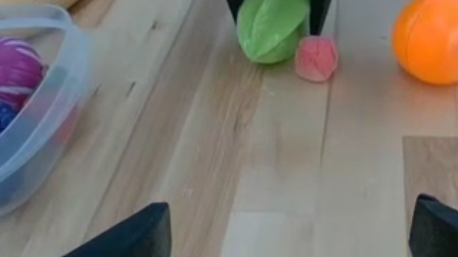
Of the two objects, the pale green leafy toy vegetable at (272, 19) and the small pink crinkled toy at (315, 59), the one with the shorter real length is the small pink crinkled toy.
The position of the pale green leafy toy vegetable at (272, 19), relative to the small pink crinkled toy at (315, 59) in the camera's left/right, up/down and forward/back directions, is 0.027 metres left, 0.029 metres up and 0.010 metres forward.
